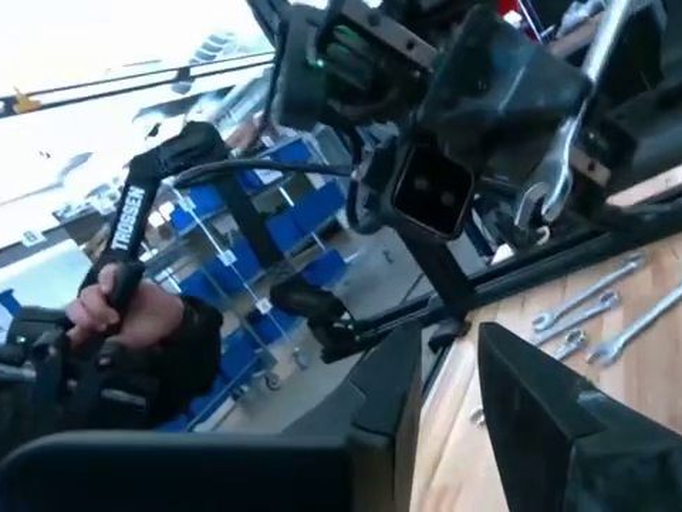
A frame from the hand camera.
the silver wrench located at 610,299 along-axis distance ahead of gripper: 29 cm
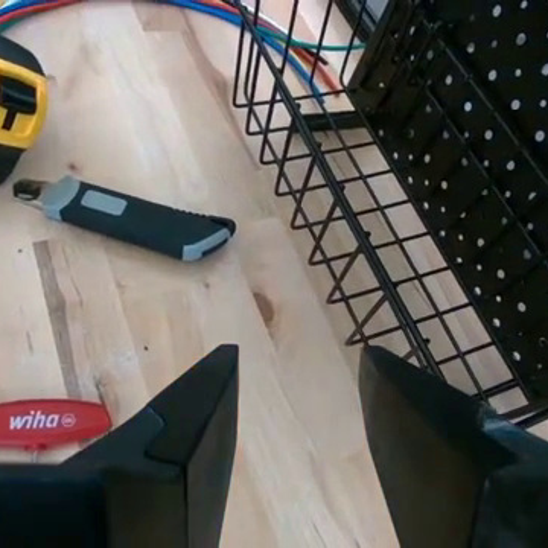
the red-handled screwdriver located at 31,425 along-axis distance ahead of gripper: 12 cm
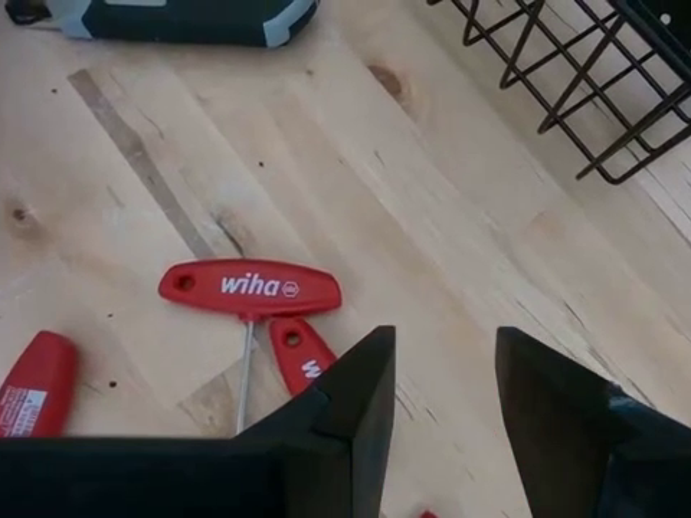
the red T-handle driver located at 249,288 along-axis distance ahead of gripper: 9 cm
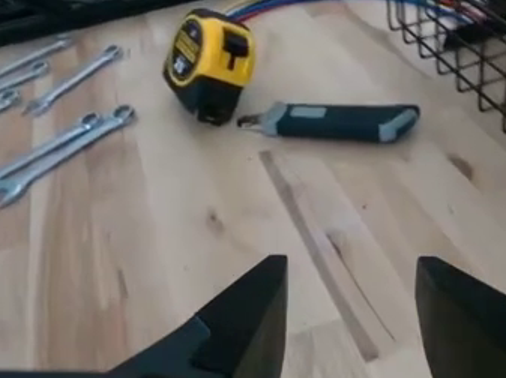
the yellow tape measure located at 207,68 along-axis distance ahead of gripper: 30 cm
